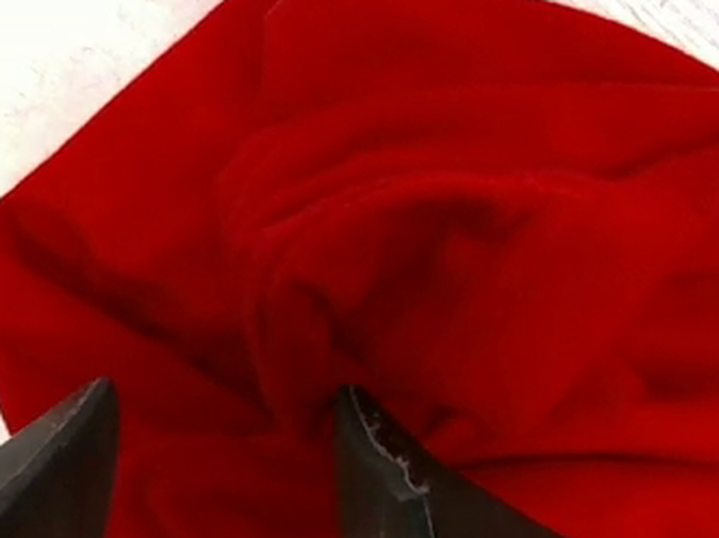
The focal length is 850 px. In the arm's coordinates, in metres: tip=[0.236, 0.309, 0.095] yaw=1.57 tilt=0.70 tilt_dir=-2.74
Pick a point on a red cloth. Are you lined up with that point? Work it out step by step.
Red cloth: pixel (696, 335)
Going straight down, the gripper lands at: (328, 304)
Gap right in the image ≈ 0.083 m
Gap up in the image ≈ 0.007 m, after correcting for the viewing angle (in raw pixels, the point is below the landing spot)
Image right, in the arm's axes = (cos(yaw), sin(yaw)) = (cos(1.57), sin(1.57)) = (0.001, 1.000)
Image up, in the arm's axes = (-sin(yaw), cos(yaw)) = (-1.000, 0.001)
Move = gap right × image right + gap up × image up = 0.083 × (0.001, 1.000) + 0.007 × (-1.000, 0.001) = (-0.007, 0.083) m
New position = tip + move = (0.236, 0.309) + (-0.007, 0.083) = (0.229, 0.392) m
Distance to move = √((-0.007)² + 0.083²) = 0.083 m
Lined up (within 0.02 m)? 0.083 ≥ 0.02, so no
